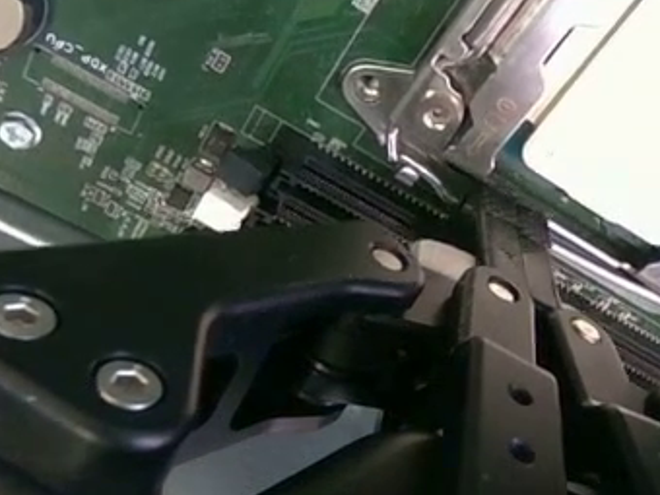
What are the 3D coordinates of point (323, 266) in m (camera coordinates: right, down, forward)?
(-0.001, 0.003, 0.106)

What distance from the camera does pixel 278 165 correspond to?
146 mm

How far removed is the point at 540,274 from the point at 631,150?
29mm

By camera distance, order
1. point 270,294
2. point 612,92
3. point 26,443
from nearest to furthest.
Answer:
1. point 26,443
2. point 270,294
3. point 612,92

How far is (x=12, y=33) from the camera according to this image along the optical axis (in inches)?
5.70

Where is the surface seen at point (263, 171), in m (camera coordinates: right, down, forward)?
(-0.011, -0.013, 0.141)

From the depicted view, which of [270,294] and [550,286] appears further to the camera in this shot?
[550,286]

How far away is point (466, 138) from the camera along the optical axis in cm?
14.2

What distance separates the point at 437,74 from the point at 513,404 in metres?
0.069

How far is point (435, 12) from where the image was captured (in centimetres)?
13.7

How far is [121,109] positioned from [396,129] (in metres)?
0.054

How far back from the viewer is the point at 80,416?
72mm

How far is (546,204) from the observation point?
15.2 centimetres

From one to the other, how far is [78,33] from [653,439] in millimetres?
121

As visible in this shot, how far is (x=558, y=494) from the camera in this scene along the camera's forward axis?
0.255 feet

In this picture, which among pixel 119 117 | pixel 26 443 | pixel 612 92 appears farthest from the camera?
pixel 119 117

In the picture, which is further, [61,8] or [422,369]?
[61,8]

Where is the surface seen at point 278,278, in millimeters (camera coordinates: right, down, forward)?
(-6, 4, 100)

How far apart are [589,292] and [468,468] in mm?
100

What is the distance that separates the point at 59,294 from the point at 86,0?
0.079 meters

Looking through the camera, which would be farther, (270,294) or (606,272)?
(606,272)

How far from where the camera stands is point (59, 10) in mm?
148

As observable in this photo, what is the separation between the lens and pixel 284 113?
0.500 feet
